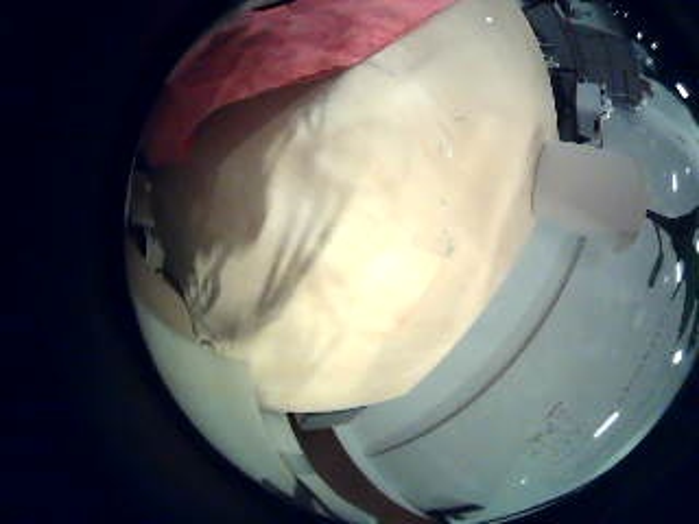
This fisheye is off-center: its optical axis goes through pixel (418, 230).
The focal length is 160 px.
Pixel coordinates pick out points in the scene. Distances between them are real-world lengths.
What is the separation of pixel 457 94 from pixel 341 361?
27.3 cm

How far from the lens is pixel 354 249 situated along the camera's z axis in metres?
0.104

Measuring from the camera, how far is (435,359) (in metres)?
0.300

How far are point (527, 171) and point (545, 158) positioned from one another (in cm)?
6.1

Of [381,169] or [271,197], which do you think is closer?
[271,197]

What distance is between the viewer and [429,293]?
0.577ft

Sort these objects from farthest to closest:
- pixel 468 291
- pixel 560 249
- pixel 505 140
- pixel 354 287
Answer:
pixel 560 249
pixel 468 291
pixel 505 140
pixel 354 287

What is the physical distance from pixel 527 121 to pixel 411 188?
213 millimetres

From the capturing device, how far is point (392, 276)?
13.3cm

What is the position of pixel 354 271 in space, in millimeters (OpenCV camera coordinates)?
(-46, 29, 110)

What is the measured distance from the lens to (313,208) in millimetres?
79

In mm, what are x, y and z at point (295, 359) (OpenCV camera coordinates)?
(-113, 117, 100)

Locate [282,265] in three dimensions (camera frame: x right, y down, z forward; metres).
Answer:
(-0.080, 0.020, 0.077)

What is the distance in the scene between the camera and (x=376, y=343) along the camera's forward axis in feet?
0.515

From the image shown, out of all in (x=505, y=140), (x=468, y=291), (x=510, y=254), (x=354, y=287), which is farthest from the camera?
(x=510, y=254)

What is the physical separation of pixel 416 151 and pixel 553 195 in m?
0.265

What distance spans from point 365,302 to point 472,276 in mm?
160

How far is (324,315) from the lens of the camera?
0.106 meters

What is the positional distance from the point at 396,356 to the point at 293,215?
0.742 ft

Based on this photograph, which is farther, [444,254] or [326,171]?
[444,254]

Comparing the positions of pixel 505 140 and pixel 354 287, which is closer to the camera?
pixel 354 287

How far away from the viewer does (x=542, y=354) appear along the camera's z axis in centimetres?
46.2

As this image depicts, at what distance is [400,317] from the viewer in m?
0.162
